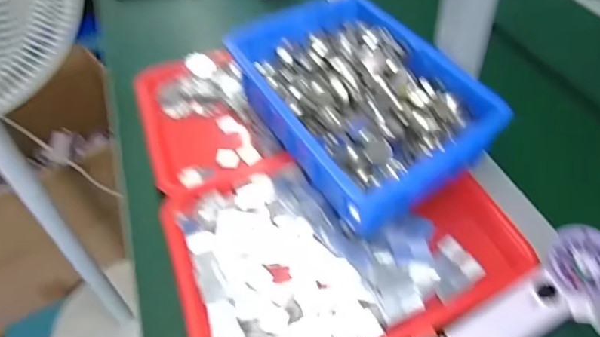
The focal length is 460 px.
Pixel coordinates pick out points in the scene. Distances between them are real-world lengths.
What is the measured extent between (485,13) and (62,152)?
127.6 centimetres

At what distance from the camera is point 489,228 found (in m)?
0.490

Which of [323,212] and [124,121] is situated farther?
[124,121]

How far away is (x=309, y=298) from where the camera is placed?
0.466 meters

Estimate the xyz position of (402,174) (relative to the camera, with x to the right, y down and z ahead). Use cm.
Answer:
(11.6, 0.6, 49.8)

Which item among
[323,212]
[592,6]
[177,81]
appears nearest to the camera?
[323,212]

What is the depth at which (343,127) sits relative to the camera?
0.530 meters

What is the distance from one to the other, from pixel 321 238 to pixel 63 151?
114.2 centimetres

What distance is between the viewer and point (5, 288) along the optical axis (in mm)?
1257

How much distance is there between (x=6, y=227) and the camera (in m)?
1.212

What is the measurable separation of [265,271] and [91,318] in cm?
80.8

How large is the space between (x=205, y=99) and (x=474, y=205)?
0.390m

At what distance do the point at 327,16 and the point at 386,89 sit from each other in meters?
0.142

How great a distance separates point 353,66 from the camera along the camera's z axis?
0.567 meters

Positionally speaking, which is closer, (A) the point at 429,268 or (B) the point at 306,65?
(A) the point at 429,268

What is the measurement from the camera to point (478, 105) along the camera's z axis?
1.597ft

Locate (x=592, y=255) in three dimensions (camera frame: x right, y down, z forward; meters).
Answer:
(0.275, 0.081, 0.411)

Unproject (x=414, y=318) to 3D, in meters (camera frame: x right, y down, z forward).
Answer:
(0.110, 0.139, 0.434)

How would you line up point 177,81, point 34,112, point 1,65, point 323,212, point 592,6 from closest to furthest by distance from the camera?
point 323,212 → point 1,65 → point 177,81 → point 592,6 → point 34,112

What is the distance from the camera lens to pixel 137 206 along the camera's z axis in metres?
0.541

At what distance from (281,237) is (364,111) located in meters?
0.175

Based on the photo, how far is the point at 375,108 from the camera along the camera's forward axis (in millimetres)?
545

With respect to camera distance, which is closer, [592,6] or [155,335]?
[155,335]
